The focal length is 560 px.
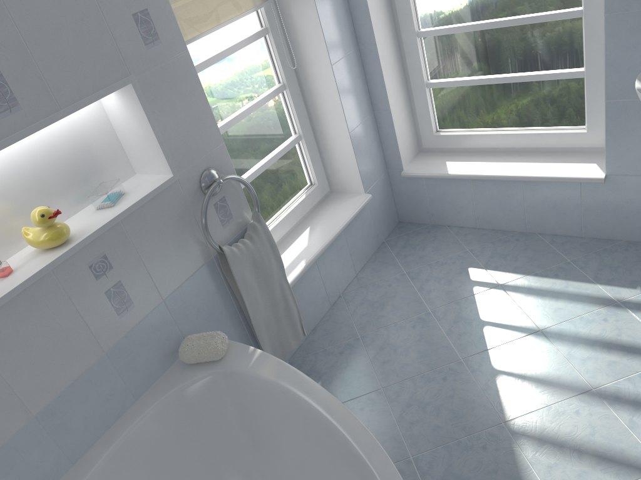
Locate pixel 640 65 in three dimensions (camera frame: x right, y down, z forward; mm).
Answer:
(1192, -651, 2067)

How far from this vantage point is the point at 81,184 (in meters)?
1.78

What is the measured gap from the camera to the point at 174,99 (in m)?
1.81

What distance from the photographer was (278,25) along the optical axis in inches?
96.8

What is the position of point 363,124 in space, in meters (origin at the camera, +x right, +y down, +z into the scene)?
(0.21, -0.58, 2.75)

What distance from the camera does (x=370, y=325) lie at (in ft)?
8.14

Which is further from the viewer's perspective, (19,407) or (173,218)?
(173,218)

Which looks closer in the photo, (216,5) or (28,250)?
(28,250)

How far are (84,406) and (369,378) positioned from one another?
1063 millimetres

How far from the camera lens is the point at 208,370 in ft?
6.03

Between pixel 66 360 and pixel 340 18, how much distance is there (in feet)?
6.01

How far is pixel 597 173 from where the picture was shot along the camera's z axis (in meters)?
2.40

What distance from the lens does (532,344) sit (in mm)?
2140

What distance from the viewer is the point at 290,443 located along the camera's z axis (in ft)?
5.69

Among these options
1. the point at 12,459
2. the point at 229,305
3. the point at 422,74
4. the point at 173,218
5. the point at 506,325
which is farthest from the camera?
the point at 422,74

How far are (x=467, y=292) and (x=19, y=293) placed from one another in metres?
1.78

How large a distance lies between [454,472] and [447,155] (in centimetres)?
168

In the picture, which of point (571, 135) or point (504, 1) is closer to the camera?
point (504, 1)

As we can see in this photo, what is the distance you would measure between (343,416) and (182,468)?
622 millimetres

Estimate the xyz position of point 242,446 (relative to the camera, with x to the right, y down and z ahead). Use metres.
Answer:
(-0.26, 0.69, 1.85)

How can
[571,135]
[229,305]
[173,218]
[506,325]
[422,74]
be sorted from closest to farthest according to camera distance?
[173,218], [229,305], [506,325], [571,135], [422,74]

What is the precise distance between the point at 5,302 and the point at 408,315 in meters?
1.60

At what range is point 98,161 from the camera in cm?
182
